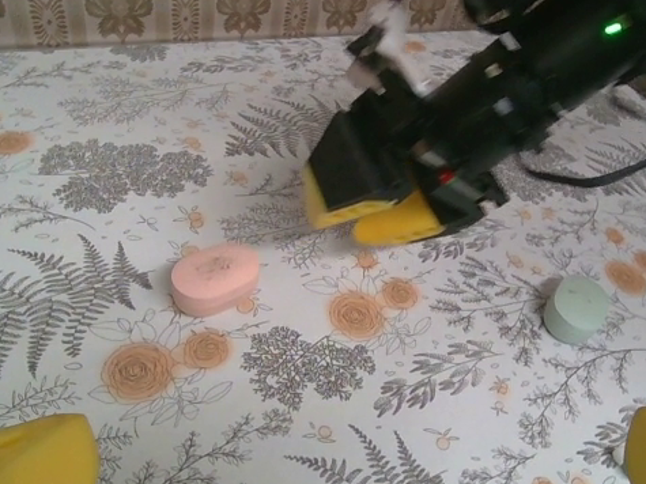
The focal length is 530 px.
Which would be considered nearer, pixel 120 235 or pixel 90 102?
pixel 120 235

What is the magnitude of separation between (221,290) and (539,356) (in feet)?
0.765

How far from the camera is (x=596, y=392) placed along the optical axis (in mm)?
367

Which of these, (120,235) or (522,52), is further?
(120,235)

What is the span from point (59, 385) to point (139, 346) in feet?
0.156

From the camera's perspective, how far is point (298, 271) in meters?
0.396

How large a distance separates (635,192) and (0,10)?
2.240 feet

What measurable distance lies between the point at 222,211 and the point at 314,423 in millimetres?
187

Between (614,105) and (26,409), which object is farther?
(614,105)

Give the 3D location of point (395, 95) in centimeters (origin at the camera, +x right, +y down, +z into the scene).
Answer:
(3.8, -7.8, 28.0)

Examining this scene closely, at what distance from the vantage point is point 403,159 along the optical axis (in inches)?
11.44

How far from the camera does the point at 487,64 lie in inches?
10.62

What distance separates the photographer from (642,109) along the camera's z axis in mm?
708

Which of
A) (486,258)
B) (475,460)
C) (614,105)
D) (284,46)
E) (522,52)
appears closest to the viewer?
(522,52)

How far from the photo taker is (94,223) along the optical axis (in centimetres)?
39.3

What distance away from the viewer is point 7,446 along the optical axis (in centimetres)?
7.8

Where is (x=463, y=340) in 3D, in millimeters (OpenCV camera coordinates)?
(101, 71, 378)

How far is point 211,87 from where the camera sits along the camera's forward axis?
0.546m

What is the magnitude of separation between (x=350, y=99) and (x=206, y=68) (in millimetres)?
157

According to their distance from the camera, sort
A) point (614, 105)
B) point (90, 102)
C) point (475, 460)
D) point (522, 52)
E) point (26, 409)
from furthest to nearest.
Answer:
point (614, 105)
point (90, 102)
point (475, 460)
point (26, 409)
point (522, 52)

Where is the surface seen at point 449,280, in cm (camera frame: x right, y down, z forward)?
(10.1, 3.1, 41.7)

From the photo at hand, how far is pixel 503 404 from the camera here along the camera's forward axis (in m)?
0.347

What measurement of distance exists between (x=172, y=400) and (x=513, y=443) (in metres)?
0.212
